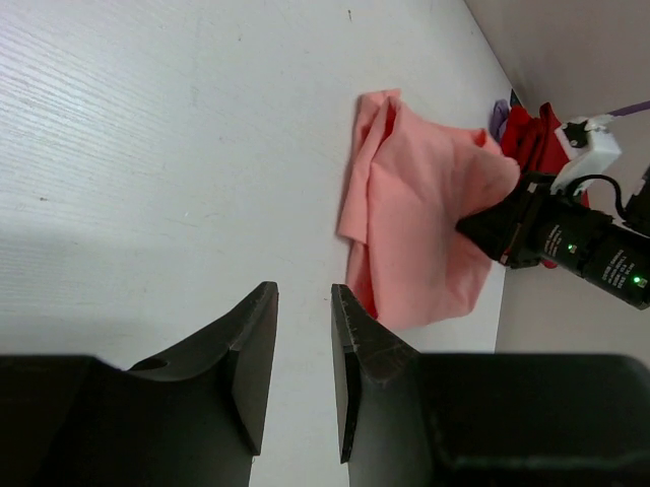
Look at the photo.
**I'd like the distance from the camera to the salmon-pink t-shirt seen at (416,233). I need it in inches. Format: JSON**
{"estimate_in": 18.0}

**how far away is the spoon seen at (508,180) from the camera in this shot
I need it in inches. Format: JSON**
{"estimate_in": null}

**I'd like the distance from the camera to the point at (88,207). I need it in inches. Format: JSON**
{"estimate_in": 8.6}

